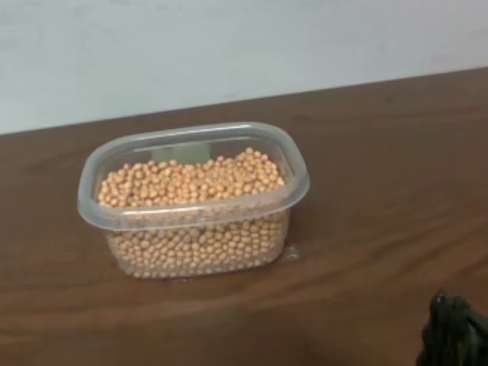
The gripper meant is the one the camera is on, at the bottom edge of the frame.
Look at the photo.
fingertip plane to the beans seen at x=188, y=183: 26.0 centimetres
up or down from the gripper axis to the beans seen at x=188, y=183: down
